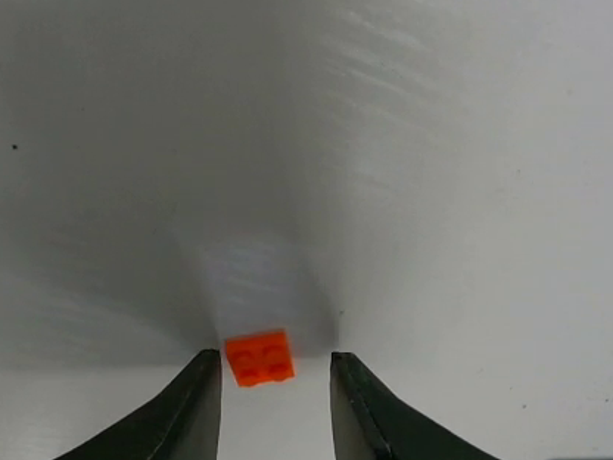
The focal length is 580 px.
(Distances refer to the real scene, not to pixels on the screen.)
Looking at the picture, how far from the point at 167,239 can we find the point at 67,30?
0.045m

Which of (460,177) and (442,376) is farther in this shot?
(442,376)

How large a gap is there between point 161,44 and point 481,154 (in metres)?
0.064

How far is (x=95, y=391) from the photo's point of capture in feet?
0.495

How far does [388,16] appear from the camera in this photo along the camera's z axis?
0.323 feet

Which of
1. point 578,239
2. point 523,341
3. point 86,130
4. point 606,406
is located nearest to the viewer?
point 86,130

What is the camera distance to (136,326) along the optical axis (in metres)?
0.137

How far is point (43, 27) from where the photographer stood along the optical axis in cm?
9.2

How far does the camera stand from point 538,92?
0.365ft

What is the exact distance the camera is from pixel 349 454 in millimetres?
114

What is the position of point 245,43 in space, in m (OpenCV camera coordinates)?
(-0.010, -0.031, 0.098)

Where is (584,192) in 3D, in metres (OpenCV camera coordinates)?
(0.060, -0.008, 0.129)

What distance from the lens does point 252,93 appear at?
4.08 inches

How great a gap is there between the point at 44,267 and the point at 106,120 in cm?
3.9

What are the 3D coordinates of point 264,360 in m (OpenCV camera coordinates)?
(-0.011, 0.034, 0.148)

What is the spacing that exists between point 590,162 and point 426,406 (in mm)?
88

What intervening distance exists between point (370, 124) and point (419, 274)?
4.3 centimetres

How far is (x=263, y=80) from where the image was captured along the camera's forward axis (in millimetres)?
102

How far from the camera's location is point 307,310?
0.141 m

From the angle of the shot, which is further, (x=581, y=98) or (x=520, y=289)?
(x=520, y=289)

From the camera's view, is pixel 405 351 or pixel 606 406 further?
pixel 606 406

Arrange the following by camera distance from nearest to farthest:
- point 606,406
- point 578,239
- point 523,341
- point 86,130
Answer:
point 86,130, point 578,239, point 523,341, point 606,406
